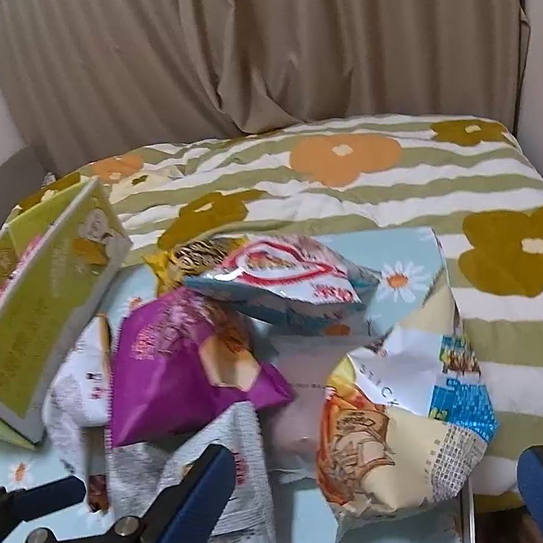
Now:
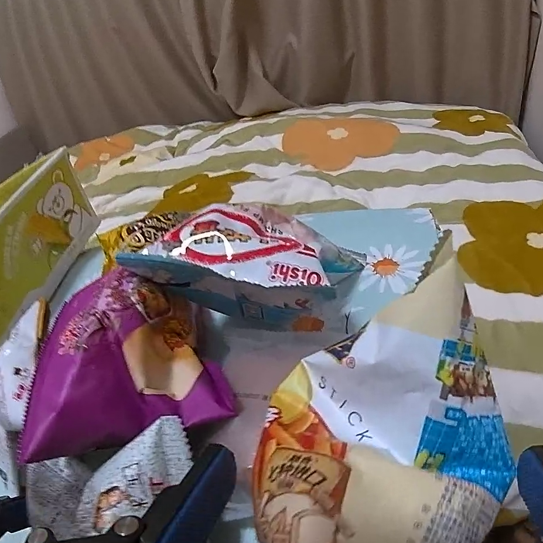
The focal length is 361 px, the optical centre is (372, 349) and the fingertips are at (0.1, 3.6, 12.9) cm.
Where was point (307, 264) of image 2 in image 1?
[340, 284]
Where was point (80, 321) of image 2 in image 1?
[152, 333]
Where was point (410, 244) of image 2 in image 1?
[417, 260]
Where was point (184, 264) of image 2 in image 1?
[243, 286]
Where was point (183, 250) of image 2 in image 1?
[240, 274]
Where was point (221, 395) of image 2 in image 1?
[278, 386]
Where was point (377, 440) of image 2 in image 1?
[402, 405]
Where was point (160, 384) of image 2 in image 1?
[229, 379]
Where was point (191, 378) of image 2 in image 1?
[253, 373]
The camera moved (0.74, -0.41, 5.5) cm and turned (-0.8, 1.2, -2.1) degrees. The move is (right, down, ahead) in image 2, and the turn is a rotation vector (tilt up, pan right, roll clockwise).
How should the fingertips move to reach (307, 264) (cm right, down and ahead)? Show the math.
Same point in image 1: (340, 284)
Lens distortion: small
Corrected for the turn = (340, 284) rotated by (0.8, -1.2, 2.1) degrees = (335, 277)
Parallax in x = 335 - 307 = 28 px
Pixels from centre = 335 - 372 = -37 px
Depth = (focal length × move right - pixels from centre × move ahead) / parallax = (361 × 0.74 - (-37) × 5.5) / 28 = (267.14 - (-203.5)) / 28 = 470.64 / 28 = 16.8 cm
Right of the camera ≈ -3.1 cm
Down from the camera ≈ -4.1 cm
Offset = (right, down, depth) - fingertips = (-3.1, -4.1, 16.8) - (0.1, 3.6, 12.9) = (-3.2, -7.7, 3.9) cm
Between the fingers? no
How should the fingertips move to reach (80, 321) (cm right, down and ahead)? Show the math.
Same point in image 1: (152, 333)
Lens distortion: too large to triangulate
Depth ≈ 13.7 cm
Right of the camera ≈ -14.7 cm
Down from the camera ≈ -1.4 cm
Offset = (right, down, depth) - fingertips = (-14.7, -1.4, 13.7) - (0.1, 3.6, 12.9) = (-14.8, -5.0, 0.8) cm
Between the fingers? no
